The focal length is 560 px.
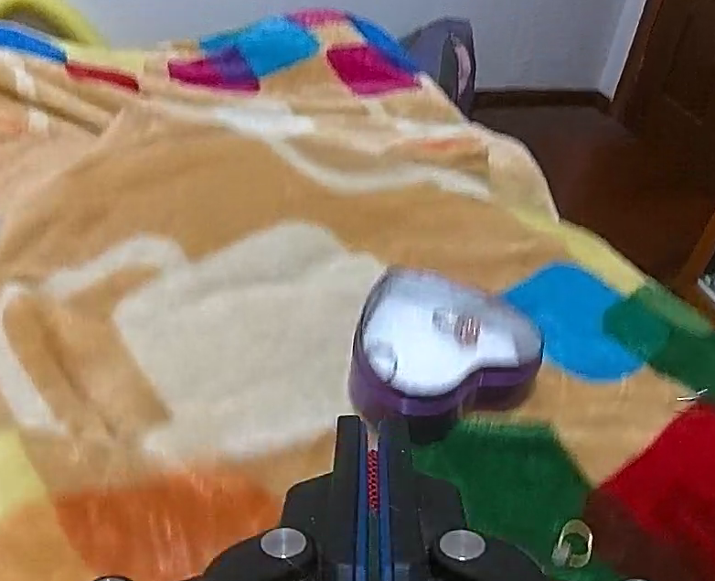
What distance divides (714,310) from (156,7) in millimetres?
1552

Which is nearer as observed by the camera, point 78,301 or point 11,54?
point 78,301

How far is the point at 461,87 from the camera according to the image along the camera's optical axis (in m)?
1.427

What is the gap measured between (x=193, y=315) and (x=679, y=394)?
288 millimetres

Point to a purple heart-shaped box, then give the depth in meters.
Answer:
[445, 352], 0.281 meters

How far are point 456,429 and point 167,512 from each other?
0.140 m

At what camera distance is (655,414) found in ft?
0.902

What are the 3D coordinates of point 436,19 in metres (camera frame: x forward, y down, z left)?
(1.427, -0.752, -0.215)

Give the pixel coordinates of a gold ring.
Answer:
(573,542)

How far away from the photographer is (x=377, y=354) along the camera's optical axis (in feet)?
0.903

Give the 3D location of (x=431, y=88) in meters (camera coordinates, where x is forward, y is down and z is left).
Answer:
(0.727, -0.275, -0.099)

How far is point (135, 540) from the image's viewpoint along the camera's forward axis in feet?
0.631

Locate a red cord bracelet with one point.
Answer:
[372,478]

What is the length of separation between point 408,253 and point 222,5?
122.0 cm

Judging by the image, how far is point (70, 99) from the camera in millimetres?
516

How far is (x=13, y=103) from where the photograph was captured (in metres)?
0.493

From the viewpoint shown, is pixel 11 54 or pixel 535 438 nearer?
pixel 535 438

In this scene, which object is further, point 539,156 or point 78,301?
point 539,156

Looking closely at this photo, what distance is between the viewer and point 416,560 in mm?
78

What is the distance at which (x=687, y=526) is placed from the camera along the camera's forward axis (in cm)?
22.6
